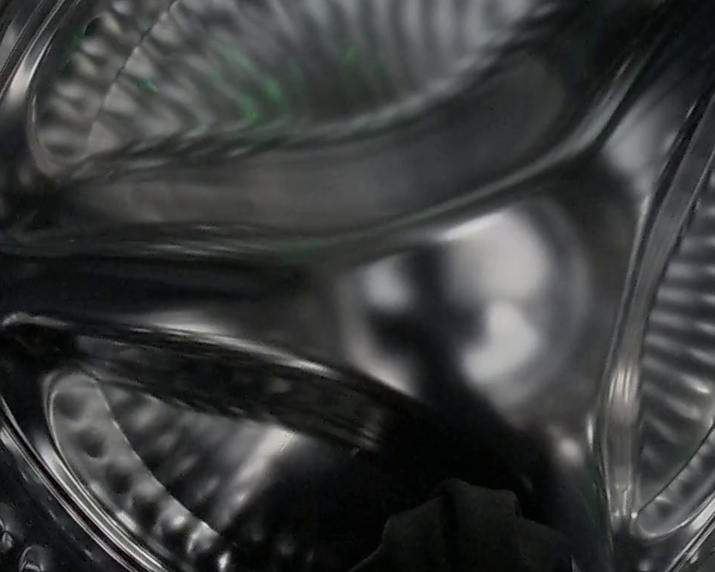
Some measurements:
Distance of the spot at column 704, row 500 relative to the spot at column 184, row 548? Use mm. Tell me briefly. Somewhere around 354 mm.
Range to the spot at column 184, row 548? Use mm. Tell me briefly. 195 mm from the camera.
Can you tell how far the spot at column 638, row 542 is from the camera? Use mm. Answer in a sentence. It's roughly 169 mm from the lens.
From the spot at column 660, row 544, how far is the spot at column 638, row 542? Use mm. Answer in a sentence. It comes to 29 mm.
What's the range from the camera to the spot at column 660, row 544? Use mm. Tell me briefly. 172 mm from the camera.
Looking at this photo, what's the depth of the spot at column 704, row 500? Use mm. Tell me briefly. Depth: 177 mm.
